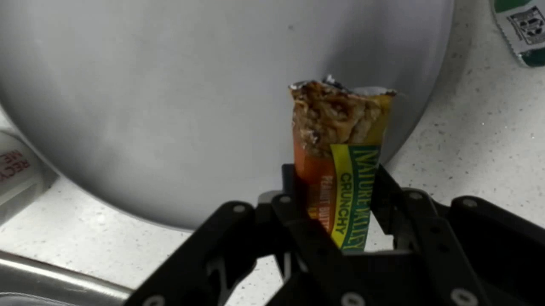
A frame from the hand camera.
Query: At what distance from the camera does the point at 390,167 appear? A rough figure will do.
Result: 22 centimetres.
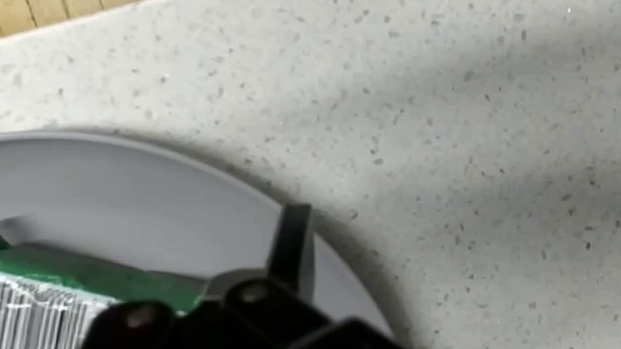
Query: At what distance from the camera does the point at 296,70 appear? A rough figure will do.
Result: 23 centimetres.
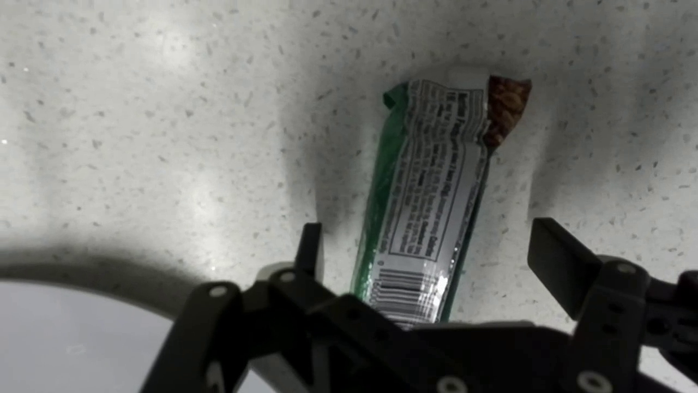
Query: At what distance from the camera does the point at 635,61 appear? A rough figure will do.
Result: 16 centimetres.
